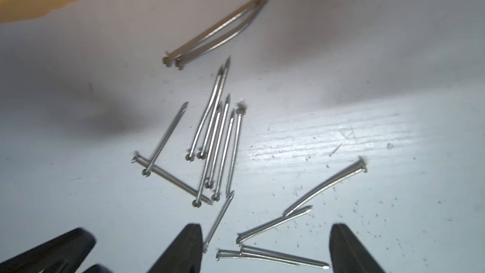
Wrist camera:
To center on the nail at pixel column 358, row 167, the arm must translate right.
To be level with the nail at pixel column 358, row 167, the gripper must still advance 0.05 metres.
